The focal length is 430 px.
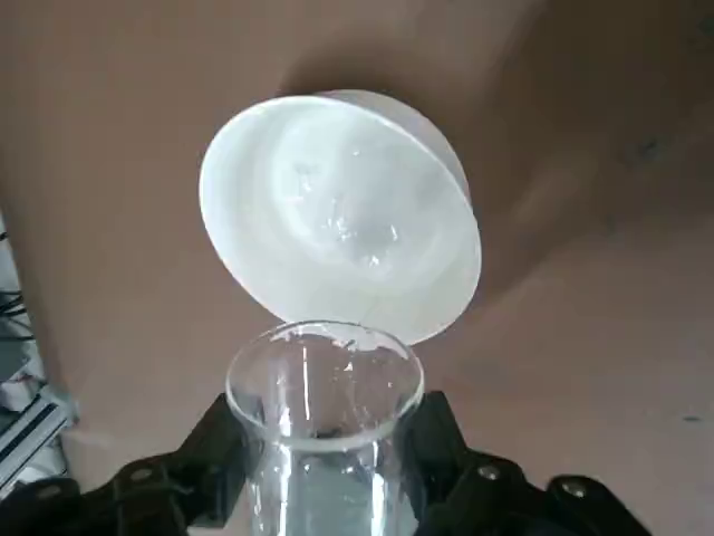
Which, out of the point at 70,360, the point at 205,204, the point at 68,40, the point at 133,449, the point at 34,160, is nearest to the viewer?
the point at 205,204

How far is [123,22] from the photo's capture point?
191 millimetres

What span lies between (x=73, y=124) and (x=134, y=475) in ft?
0.730

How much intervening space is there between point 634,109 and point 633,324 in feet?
0.340

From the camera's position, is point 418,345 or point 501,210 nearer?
point 501,210

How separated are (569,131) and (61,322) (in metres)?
0.449

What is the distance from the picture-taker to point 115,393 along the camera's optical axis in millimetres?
478

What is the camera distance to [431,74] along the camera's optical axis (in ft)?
0.536

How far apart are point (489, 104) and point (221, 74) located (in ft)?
0.385

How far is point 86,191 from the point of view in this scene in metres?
0.273

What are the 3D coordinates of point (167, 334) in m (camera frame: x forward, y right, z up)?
(0.354, -0.159, -0.051)

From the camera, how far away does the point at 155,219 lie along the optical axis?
0.268m

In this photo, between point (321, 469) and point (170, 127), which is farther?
point (170, 127)

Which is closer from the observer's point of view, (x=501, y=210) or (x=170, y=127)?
(x=501, y=210)

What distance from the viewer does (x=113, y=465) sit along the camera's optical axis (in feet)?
2.209

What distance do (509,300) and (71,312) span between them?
1.233 feet

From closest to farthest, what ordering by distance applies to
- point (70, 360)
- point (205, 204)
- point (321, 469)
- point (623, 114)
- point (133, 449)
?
point (321, 469), point (623, 114), point (205, 204), point (70, 360), point (133, 449)

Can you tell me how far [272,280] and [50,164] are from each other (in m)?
0.175

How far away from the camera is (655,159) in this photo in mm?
156

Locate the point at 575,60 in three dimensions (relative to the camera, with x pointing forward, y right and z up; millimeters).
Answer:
(145, 73, 72)

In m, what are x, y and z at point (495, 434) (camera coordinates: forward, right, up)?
(0.294, 0.093, -0.111)

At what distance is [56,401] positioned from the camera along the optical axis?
0.555m

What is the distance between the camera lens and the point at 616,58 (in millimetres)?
141
